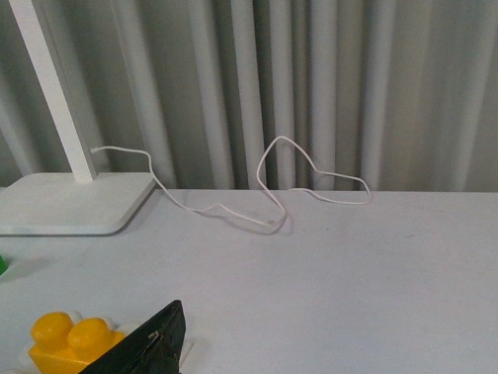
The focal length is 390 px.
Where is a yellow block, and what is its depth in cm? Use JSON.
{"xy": [66, 346], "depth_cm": 28.5}
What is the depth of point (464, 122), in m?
0.569
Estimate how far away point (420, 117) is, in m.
0.588
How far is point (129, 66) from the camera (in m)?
0.553
